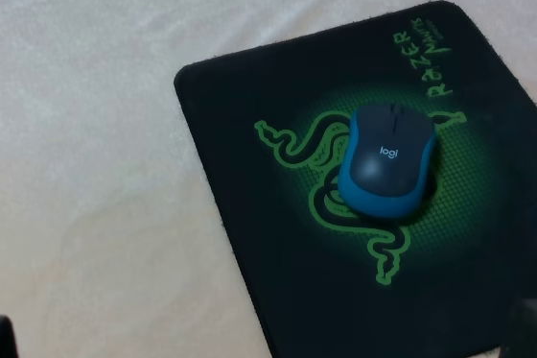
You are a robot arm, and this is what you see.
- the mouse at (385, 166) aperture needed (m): 0.052
